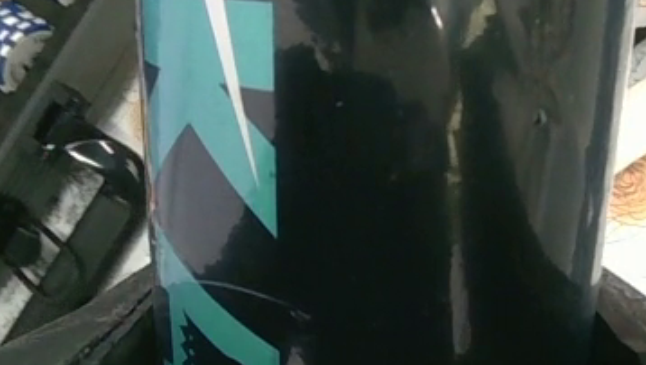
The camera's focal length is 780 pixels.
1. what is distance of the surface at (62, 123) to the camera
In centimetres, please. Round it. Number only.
38
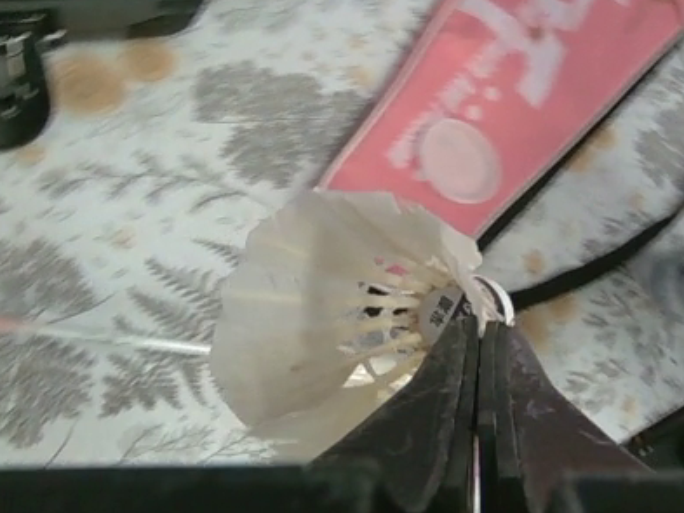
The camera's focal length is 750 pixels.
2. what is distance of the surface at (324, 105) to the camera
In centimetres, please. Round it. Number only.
53
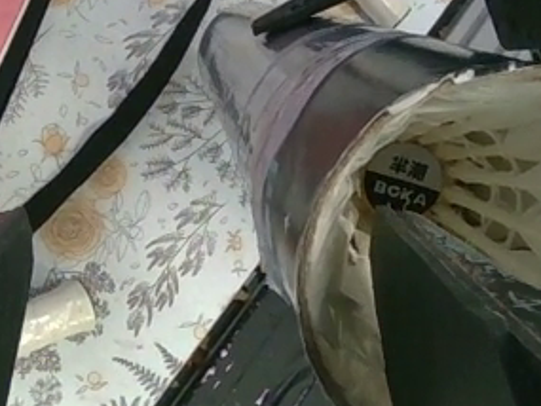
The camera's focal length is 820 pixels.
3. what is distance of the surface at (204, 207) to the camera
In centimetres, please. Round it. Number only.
54
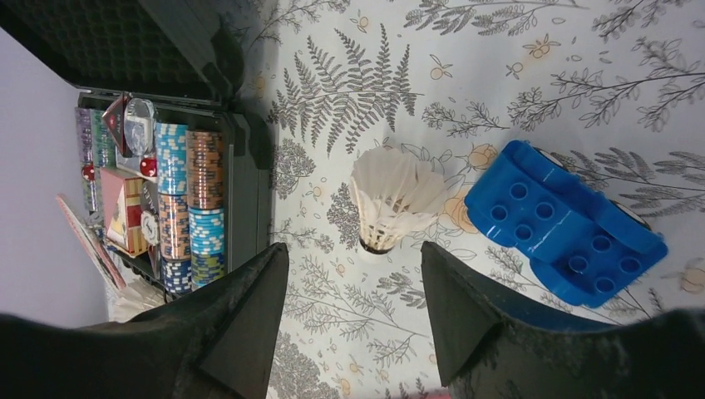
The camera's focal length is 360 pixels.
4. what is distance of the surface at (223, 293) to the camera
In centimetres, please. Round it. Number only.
9
